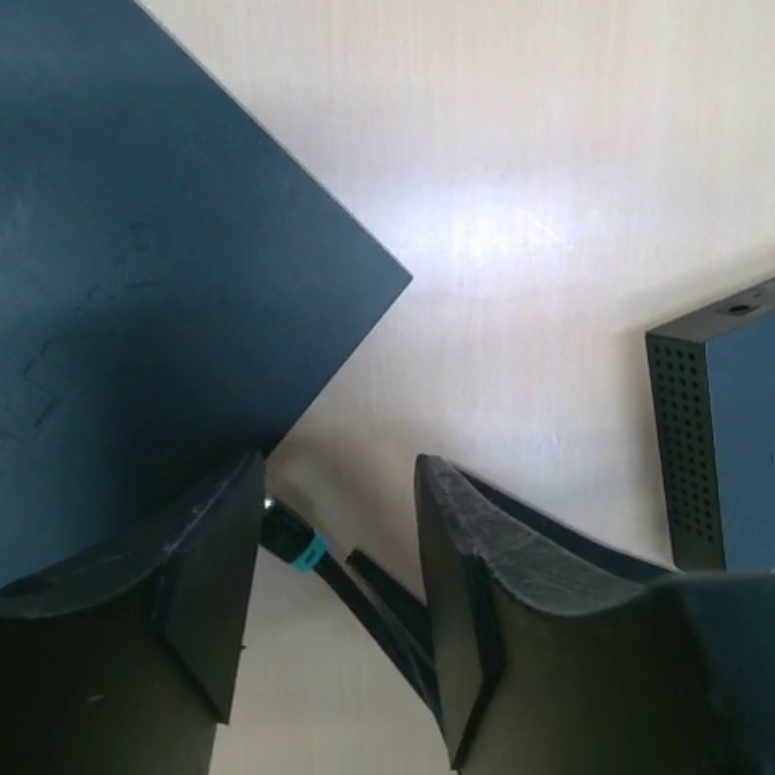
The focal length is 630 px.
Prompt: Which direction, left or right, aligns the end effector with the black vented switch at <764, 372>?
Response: right

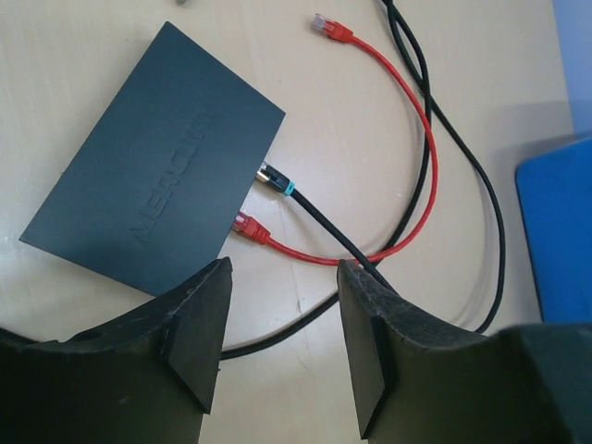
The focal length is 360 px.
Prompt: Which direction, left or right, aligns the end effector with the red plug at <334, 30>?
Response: right

